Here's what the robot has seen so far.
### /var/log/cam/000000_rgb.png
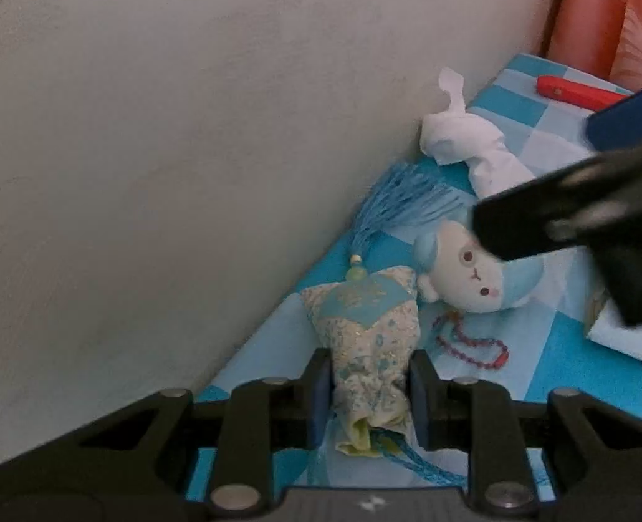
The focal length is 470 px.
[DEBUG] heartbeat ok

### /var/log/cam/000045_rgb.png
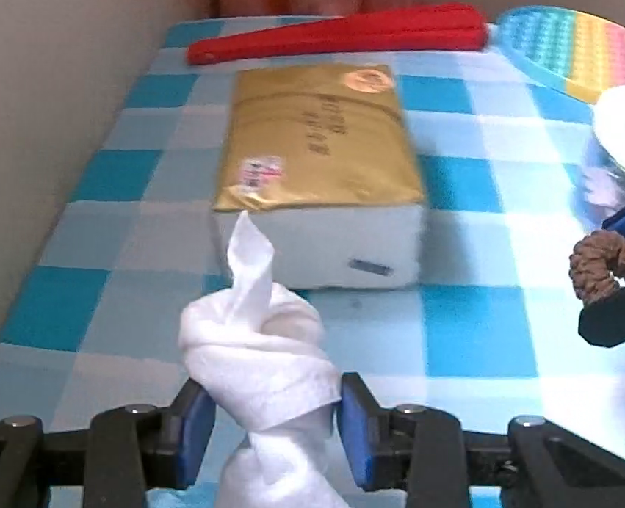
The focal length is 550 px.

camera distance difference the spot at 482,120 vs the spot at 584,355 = 14.7 centimetres
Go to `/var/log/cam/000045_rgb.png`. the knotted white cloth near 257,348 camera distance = 13.7 centimetres
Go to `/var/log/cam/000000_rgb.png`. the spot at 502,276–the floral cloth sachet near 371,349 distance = 6.6 centimetres
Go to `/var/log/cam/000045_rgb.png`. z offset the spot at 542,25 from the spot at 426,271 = 21.4 centimetres
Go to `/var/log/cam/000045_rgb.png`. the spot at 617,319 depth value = 15.0 centimetres
